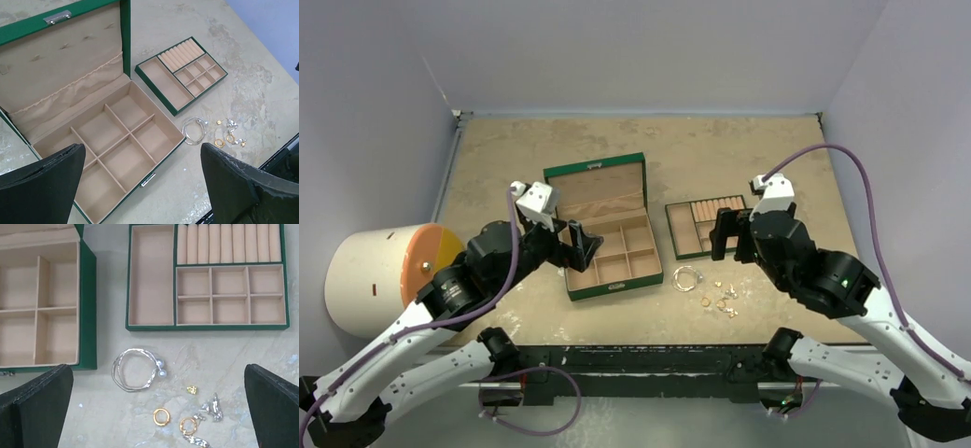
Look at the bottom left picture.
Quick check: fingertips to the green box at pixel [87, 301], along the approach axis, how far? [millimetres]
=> 207 millimetres or so.
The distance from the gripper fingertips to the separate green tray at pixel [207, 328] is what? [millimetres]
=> Close to 258 millimetres.
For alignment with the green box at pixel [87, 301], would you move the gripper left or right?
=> For the green box at pixel [87, 301], it's left.
